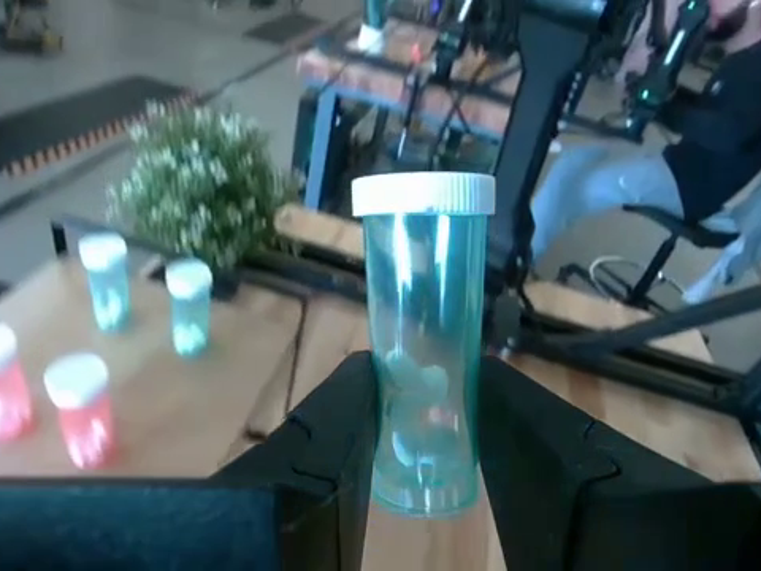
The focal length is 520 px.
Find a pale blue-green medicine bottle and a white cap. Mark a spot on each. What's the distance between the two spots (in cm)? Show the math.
Pale blue-green medicine bottle: at (425, 211), depth ≈ 9.3 cm
White cap: at (401, 192), depth ≈ 9.3 cm
Gap in the image plane ≈ 0.6 cm
Depth gap = 9.3 − 9.3 = 0.0 cm
Straight-line distance = √(gap in the image plane² + depth gap²) = √(0.6² + 0.0²) = 0.6 cm
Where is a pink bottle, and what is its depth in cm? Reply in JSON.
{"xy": [76, 373], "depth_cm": 24.7}
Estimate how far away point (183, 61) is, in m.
3.551
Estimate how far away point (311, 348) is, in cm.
58.3
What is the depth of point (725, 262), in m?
1.398
